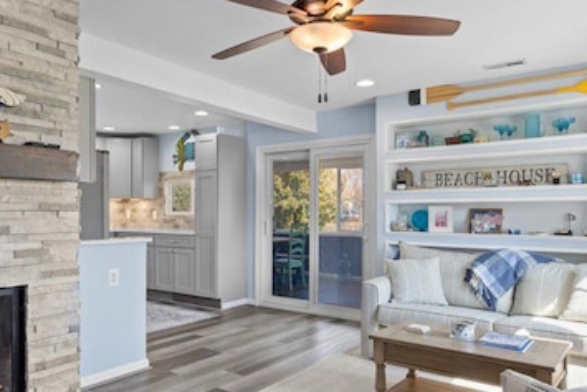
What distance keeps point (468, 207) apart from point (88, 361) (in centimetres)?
378

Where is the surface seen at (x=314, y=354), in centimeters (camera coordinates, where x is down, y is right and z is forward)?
(140, 17, 435)

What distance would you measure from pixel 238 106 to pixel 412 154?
1.85 metres

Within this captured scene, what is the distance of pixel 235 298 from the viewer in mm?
6429

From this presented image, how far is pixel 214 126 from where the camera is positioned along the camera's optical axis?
6.99 m

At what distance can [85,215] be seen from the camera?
570 centimetres

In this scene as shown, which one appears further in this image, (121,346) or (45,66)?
(121,346)

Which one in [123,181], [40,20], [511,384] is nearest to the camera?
[511,384]

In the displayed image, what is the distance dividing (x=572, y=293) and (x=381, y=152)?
2.21 metres

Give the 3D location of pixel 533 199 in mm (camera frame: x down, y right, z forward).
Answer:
(34, 2097, 4576)

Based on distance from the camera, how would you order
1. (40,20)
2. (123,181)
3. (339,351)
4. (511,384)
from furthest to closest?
(123,181), (339,351), (40,20), (511,384)

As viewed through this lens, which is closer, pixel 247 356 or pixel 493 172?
pixel 247 356

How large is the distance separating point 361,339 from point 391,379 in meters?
0.80

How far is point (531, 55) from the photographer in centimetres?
413

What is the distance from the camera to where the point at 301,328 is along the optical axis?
5317 millimetres

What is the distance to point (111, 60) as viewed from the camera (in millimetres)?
3511

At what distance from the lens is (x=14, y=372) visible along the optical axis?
243 cm

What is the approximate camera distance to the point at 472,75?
4663mm

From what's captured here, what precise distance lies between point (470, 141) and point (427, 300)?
1636mm

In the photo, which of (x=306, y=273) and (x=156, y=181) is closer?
(x=306, y=273)

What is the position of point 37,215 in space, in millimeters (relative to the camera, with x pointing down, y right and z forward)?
(106, -1369, 2510)

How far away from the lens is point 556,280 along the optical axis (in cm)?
403

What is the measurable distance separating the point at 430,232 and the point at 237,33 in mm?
2833
